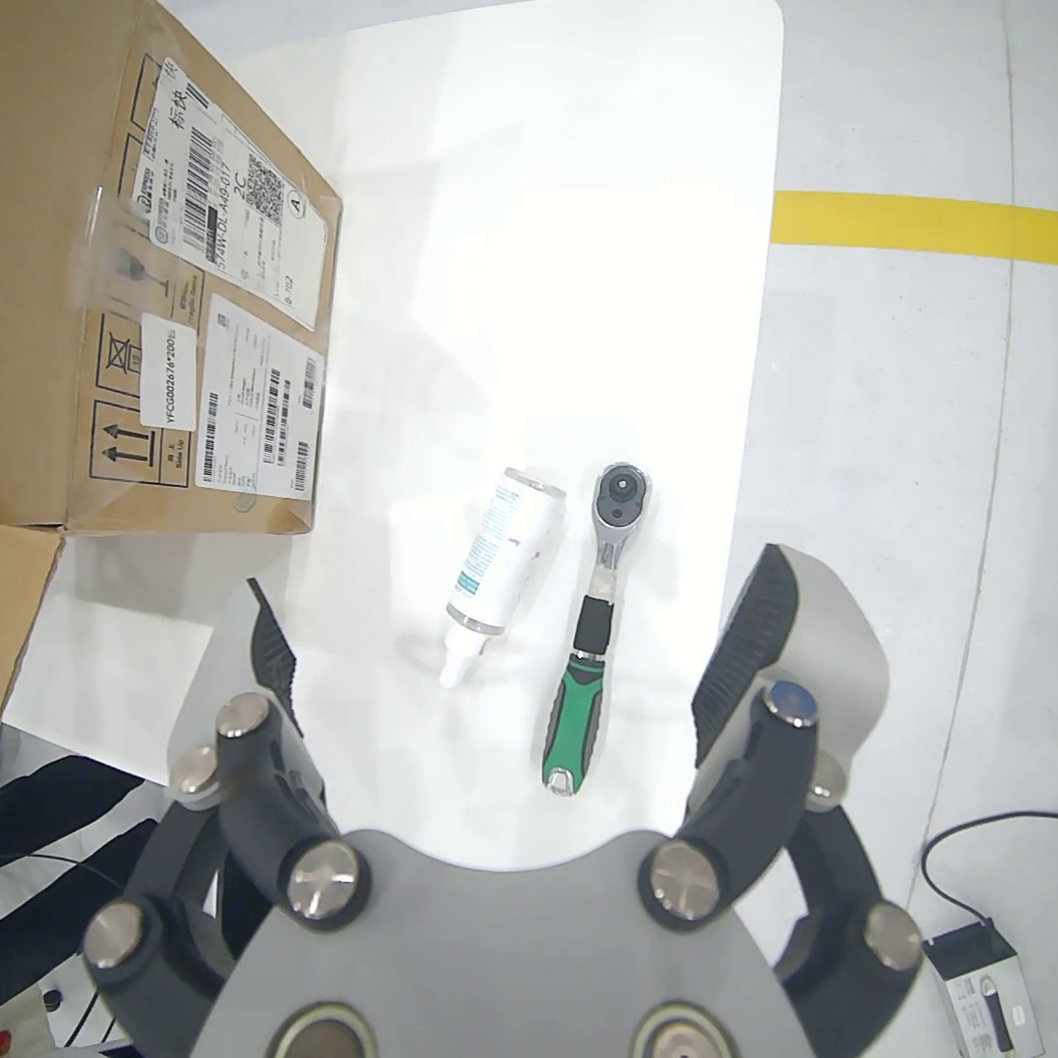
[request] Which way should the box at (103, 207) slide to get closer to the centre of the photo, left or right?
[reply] Right.
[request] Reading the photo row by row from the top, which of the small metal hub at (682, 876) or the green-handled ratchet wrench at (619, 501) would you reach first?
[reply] The green-handled ratchet wrench.
